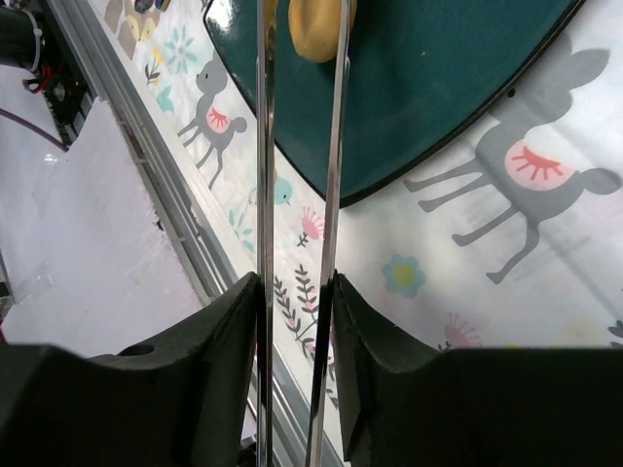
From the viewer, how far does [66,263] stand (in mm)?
516

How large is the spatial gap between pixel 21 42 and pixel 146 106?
20.5cm

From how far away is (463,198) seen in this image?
19.8 centimetres

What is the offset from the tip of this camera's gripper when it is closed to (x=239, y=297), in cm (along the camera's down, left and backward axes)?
(0.1, 1.5, 3.5)

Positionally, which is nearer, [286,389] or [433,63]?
[433,63]

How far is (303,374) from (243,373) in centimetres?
18.3

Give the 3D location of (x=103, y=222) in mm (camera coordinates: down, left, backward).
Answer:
(-19, 239, -435)

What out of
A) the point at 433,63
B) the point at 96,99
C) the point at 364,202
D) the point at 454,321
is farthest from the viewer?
the point at 96,99

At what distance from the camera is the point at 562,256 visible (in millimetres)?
176

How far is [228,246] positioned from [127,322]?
206 mm

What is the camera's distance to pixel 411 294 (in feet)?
0.736

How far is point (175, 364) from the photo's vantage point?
0.199 ft

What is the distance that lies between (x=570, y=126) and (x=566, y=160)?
0.047ft

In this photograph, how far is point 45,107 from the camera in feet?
1.612

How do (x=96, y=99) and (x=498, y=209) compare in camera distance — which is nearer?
(x=498, y=209)

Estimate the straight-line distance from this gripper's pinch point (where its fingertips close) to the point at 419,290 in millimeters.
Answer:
100

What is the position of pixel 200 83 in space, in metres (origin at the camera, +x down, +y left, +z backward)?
(-0.126, 0.090, -0.307)

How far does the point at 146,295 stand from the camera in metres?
0.397

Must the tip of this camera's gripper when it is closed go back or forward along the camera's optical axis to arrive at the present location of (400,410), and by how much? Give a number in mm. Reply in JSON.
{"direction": "back", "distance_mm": 99}

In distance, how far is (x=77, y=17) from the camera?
407 mm

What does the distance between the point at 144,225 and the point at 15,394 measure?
380 mm

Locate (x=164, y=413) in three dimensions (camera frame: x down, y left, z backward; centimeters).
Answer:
(2.5, 2.1, -5.5)

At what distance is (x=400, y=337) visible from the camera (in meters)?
0.086

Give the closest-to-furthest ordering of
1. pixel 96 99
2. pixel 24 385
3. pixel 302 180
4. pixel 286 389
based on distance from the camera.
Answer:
pixel 24 385, pixel 302 180, pixel 286 389, pixel 96 99

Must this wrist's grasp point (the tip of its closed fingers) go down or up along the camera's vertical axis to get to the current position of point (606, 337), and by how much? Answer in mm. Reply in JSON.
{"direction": "down", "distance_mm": 28}

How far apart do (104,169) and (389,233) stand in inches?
13.47
